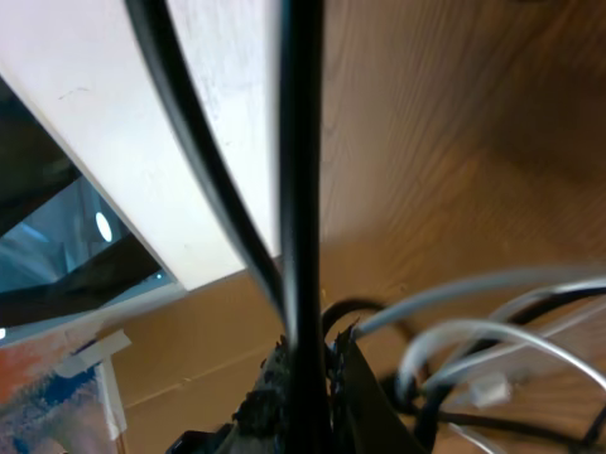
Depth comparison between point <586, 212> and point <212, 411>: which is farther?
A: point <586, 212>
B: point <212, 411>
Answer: B
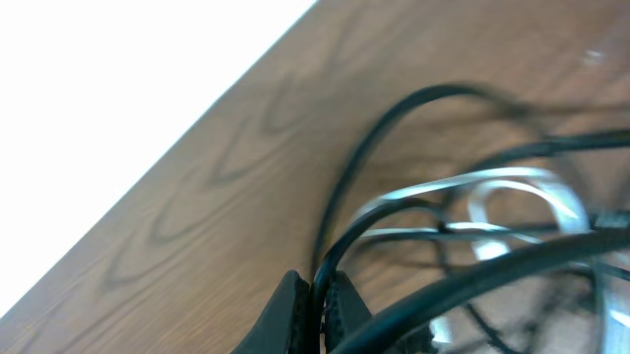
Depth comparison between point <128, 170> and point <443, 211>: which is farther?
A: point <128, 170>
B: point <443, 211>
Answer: A
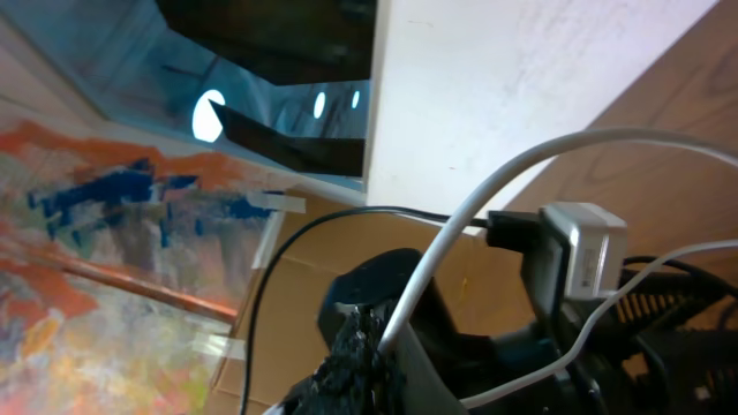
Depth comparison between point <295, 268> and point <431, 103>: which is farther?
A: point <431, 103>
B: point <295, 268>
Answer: B
